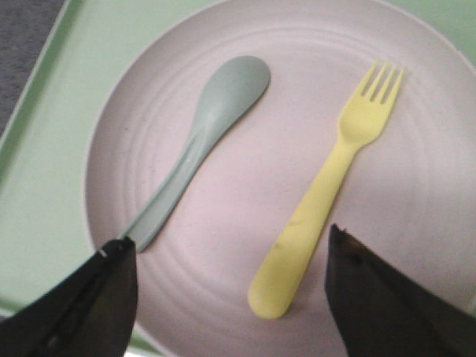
**How far is the fingertip position from the tray located at (31, 239)?**
182mm

**Along the approach axis only, how far from the fingertips to the fork located at (364, 113)?**
129mm

**How far off is the plate located at (407, 199) from the hand's fingertips?**
141mm

**Relative to the gripper's current aim, how far over and up or down is the fork located at (364, 113)?**
right: 81mm / up: 15mm

